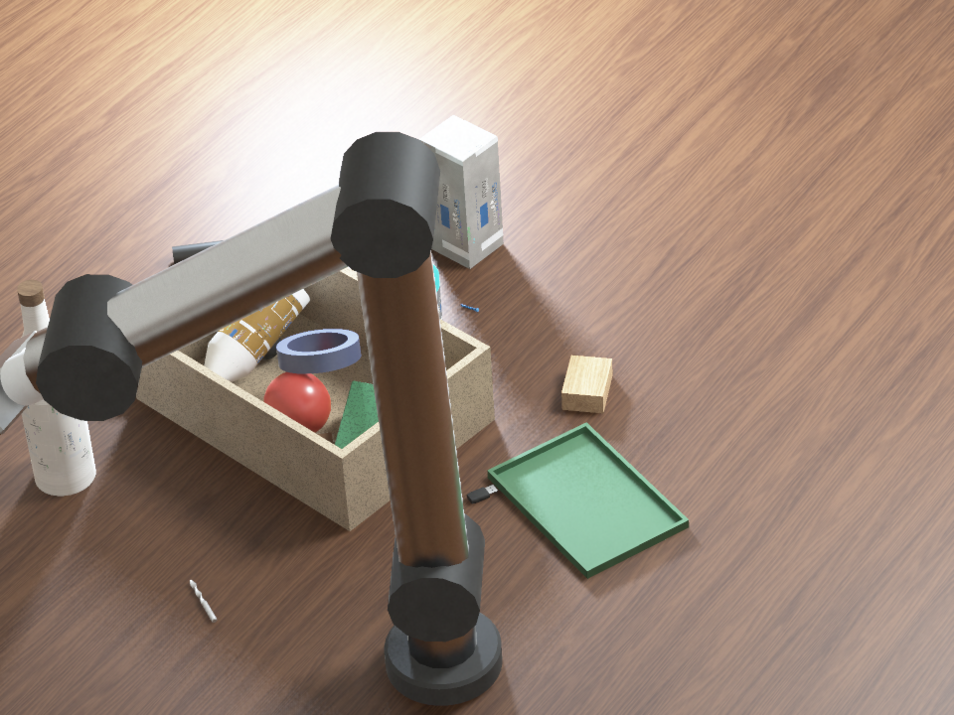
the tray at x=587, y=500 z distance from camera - 3.68 metres
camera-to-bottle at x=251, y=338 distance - 3.82 metres
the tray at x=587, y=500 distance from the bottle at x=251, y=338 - 0.48 metres
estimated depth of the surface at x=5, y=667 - 3.52 metres
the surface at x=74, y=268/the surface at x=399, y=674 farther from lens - the surface at x=74, y=268
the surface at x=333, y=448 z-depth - 3.60 metres
